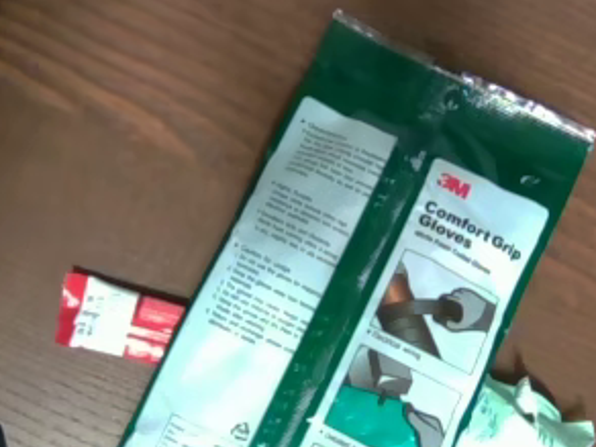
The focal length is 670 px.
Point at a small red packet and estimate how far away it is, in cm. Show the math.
Position in the image: (121, 319)
Endpoints: (61, 304), (170, 338)
Span in pixels = √((170 − 61)² + (338 − 304)²) = 114 px
Physical span ≈ 5.2 cm
Distance from the camera = focal length × physical span / span in pixels = 670 × 5.2 / 114 = 30.6 cm
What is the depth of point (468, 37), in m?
0.35
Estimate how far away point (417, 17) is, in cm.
34.5
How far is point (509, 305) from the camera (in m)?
0.30
